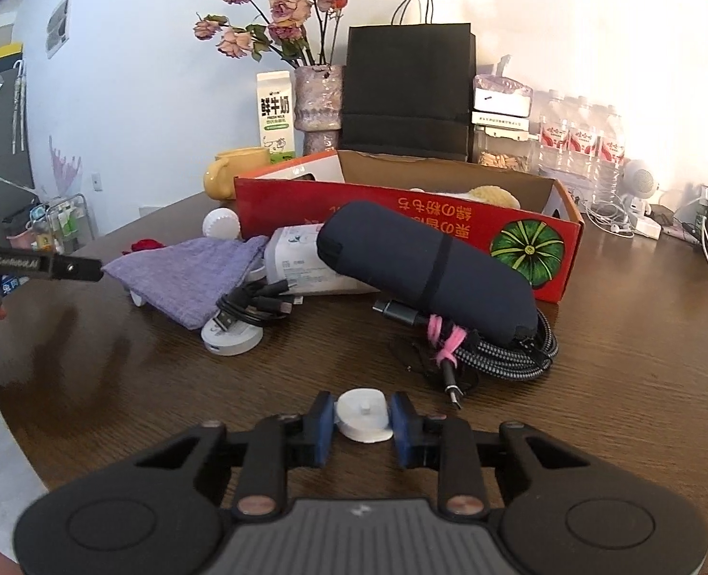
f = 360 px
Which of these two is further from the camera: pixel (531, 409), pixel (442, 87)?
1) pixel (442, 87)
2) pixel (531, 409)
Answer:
1
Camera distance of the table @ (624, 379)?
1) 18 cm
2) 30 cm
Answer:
1
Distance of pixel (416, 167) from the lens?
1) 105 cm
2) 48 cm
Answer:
2
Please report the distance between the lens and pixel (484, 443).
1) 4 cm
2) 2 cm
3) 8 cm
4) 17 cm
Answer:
3
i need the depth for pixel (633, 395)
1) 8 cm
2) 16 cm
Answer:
2
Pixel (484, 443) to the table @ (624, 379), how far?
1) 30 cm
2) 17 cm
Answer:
2
